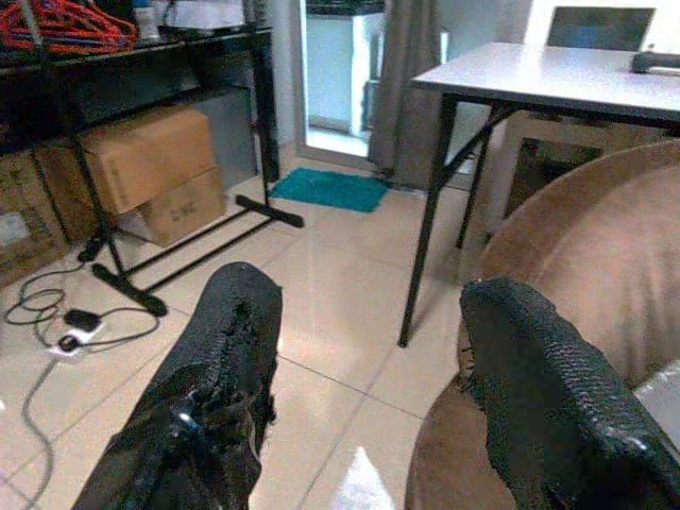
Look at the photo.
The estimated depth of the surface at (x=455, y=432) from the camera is 56 cm.
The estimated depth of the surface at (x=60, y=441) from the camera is 92 cm.
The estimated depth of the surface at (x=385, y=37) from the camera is 158 cm.
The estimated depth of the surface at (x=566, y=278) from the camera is 50 cm.
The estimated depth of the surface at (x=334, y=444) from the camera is 92 cm.
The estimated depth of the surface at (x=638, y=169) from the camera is 53 cm.
